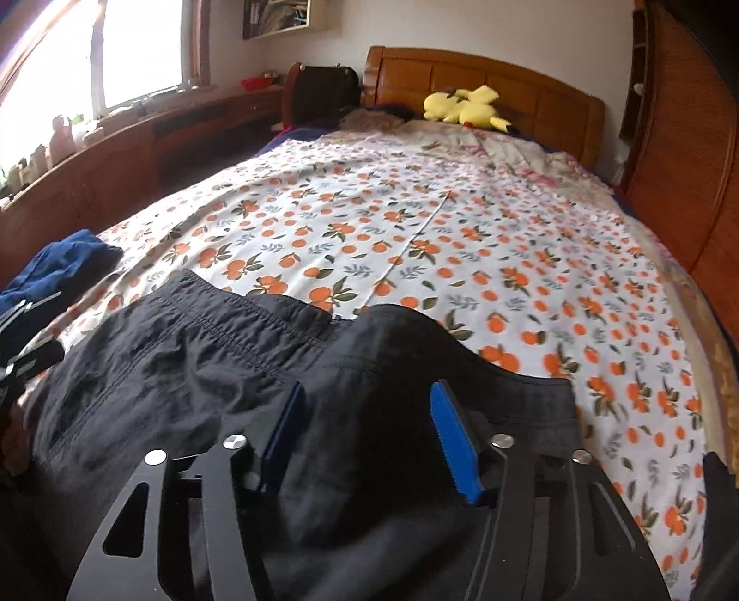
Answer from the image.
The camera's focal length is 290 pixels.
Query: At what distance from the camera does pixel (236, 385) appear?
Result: roughly 8.1 inches
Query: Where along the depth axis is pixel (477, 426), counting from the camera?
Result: roughly 3.0 inches
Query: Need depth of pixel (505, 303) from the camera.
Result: roughly 13.0 inches
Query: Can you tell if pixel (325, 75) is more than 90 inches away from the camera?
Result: no
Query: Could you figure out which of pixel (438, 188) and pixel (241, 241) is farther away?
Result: pixel (438, 188)
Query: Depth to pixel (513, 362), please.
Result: roughly 10.5 inches
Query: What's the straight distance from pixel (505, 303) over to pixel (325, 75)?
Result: roughly 53.6 inches
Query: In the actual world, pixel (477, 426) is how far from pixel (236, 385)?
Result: roughly 7.6 inches
